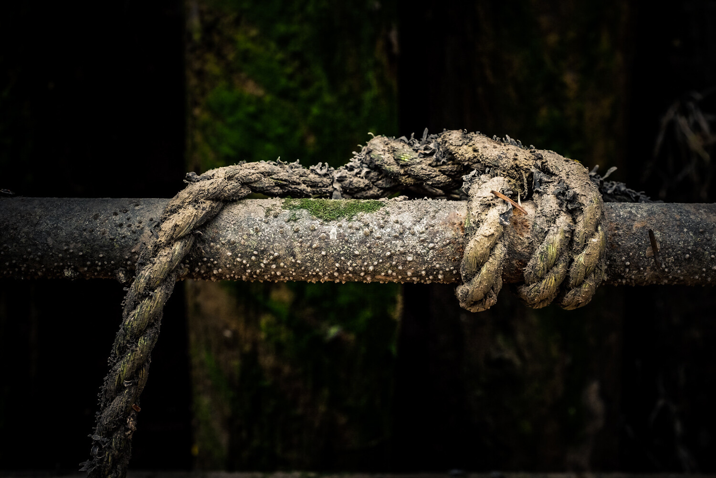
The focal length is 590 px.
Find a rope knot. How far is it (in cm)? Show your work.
Pixel: (551, 223)
Edge pixels: (479, 134), (576, 307)
Size in pixels = sqrt((576 - 479)**2 + (307 - 134)**2) = 198 px
Real size ~ 12.5 cm
Distance = focal length * real size / size in pixels = 590 * 12.5 / 198 = 37.2 cm
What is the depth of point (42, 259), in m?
0.40
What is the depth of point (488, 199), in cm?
37.2
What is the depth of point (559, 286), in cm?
37.1
